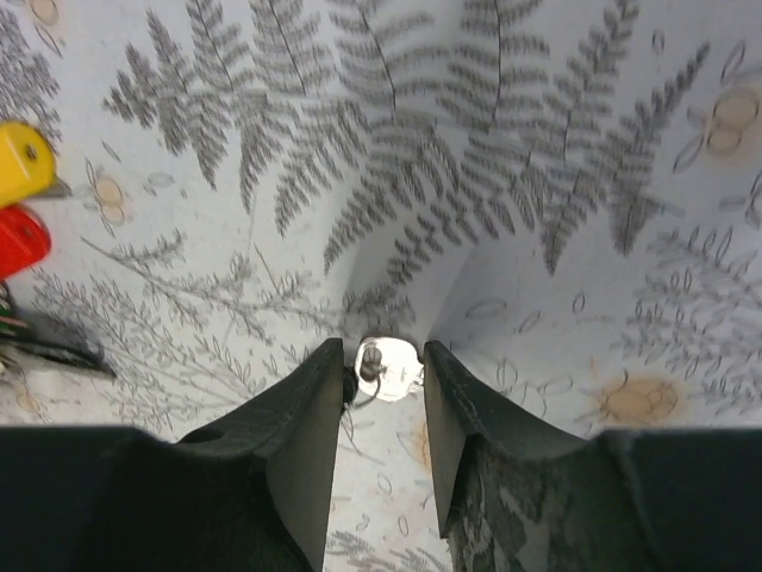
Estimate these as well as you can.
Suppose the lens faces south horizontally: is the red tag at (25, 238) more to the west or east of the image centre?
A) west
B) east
B
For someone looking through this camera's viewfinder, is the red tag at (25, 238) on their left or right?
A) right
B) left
B
